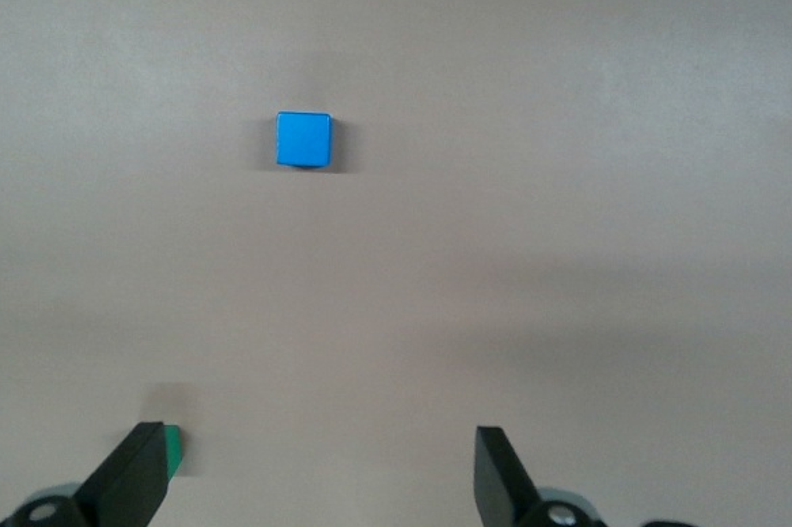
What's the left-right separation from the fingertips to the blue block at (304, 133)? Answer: 0.038 metres left
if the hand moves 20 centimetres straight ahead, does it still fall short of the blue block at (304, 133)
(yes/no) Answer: yes
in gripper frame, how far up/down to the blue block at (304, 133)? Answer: 0.127 metres up
